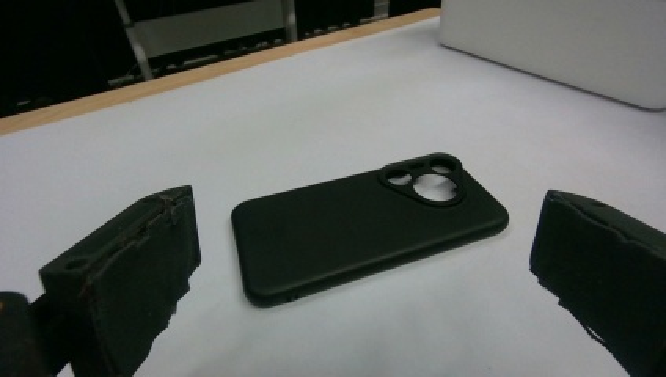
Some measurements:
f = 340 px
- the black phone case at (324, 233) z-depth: 7.8 inches
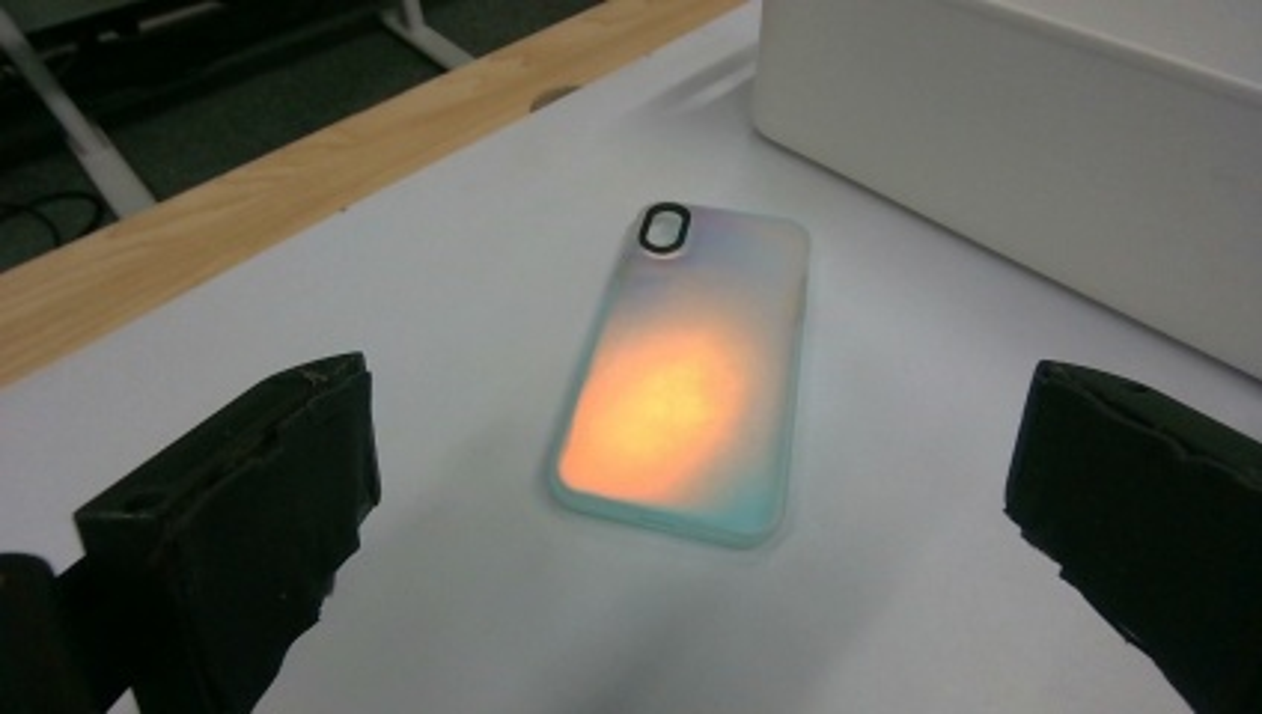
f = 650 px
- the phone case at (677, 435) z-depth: 8.5 inches
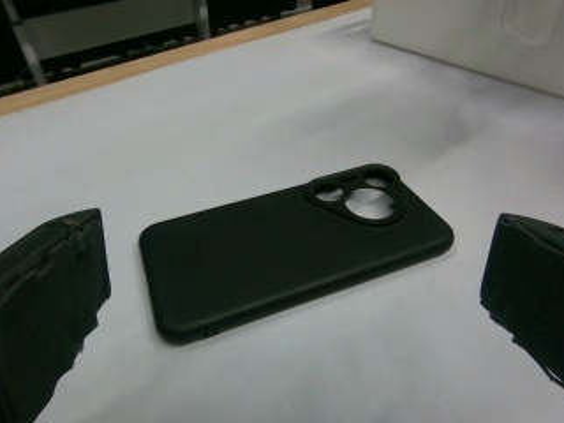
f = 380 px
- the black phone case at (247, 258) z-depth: 7.7 inches
